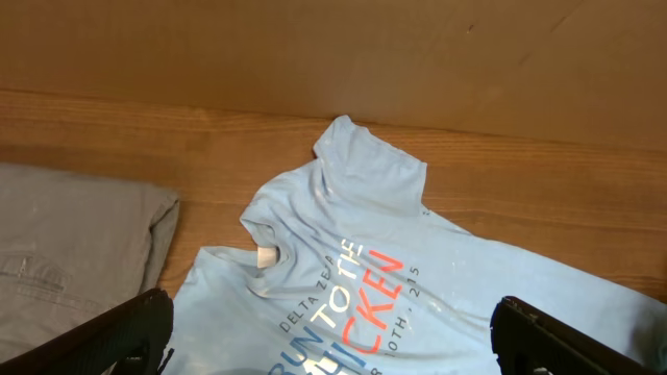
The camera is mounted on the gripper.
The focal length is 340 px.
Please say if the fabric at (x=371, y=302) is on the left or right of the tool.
The fabric at (x=371, y=302)? right.

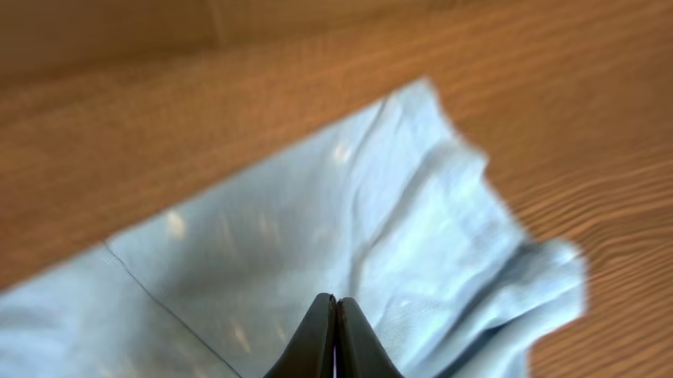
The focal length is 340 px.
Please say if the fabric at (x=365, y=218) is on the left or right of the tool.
The fabric at (x=365, y=218)? right.

